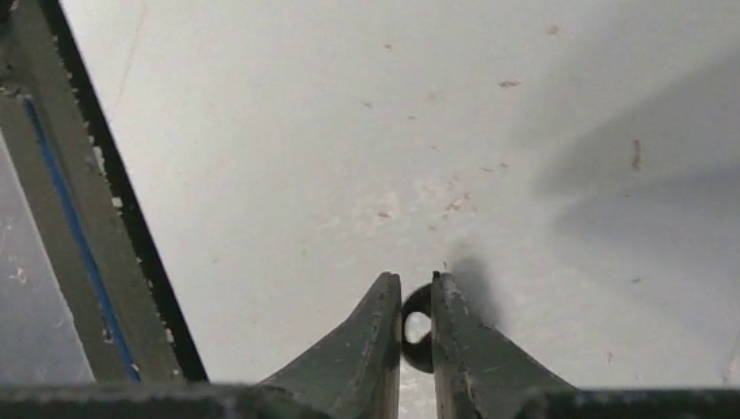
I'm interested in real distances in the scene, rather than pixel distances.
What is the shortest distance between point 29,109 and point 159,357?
0.172 meters

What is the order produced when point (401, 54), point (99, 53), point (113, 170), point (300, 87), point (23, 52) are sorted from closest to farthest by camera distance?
point (401, 54)
point (300, 87)
point (99, 53)
point (113, 170)
point (23, 52)

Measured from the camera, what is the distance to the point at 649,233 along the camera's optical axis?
0.438ft

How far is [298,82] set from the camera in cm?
20.6

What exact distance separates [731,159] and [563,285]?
5.3 centimetres

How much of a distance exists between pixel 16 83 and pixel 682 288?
0.386 m

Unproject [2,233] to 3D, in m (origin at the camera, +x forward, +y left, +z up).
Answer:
(0.465, 0.279, -0.019)

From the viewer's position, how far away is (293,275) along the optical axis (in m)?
0.233

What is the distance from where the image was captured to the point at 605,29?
0.428 feet

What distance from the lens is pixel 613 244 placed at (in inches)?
5.53

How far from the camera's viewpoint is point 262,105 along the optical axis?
0.728 ft

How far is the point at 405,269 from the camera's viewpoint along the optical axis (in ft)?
0.625

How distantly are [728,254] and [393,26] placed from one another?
108 mm

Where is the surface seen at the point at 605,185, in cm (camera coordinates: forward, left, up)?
(13.8, -5.8, 0.6)

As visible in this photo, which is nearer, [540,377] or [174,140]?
[540,377]

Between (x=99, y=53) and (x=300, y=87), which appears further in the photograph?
(x=99, y=53)

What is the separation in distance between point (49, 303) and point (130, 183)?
169mm

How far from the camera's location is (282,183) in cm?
22.4

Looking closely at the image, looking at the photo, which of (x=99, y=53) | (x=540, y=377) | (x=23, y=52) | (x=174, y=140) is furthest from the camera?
(x=23, y=52)

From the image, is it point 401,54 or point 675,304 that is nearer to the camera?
point 675,304

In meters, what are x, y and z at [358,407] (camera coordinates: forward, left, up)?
(0.065, 0.001, -0.022)

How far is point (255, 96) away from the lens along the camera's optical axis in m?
0.224

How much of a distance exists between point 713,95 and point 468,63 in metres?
0.063
